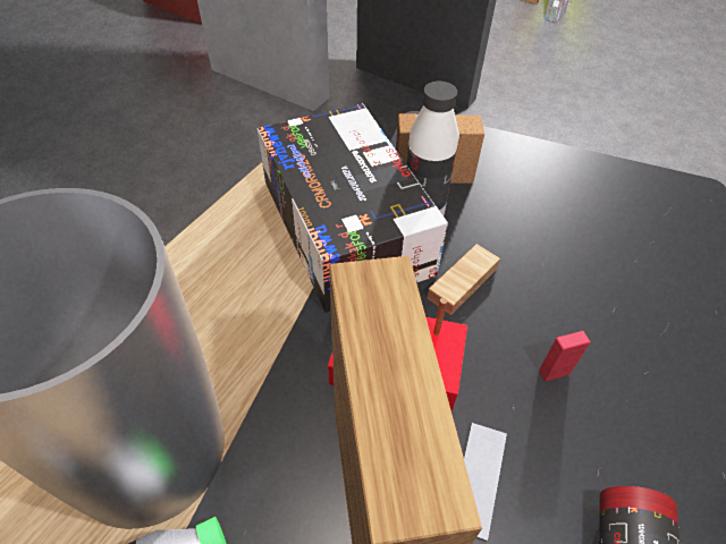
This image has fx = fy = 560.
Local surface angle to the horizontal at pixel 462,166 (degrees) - 90°
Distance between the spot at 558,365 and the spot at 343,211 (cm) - 23.0 cm
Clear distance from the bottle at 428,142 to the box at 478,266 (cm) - 5.7 cm
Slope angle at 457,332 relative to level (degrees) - 0°
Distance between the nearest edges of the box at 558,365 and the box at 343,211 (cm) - 13.4 cm
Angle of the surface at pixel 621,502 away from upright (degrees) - 44°
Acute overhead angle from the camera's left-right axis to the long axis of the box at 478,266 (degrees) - 48°
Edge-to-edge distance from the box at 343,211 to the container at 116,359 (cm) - 12.6 cm
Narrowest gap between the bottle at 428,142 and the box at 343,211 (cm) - 0.6 cm
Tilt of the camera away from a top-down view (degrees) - 39°
